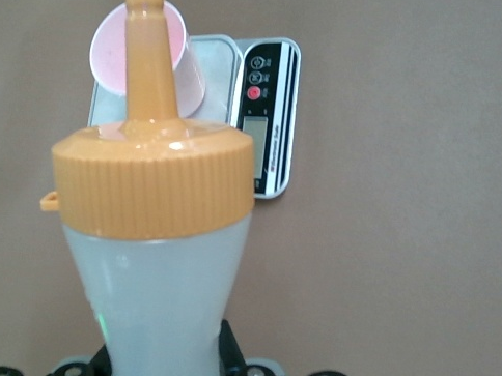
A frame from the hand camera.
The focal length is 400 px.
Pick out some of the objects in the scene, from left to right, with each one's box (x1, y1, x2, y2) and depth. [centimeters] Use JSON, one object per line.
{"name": "digital kitchen scale", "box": [88, 35, 301, 199], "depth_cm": 36.5}
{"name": "pink cup", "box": [89, 1, 205, 117], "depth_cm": 29.7}

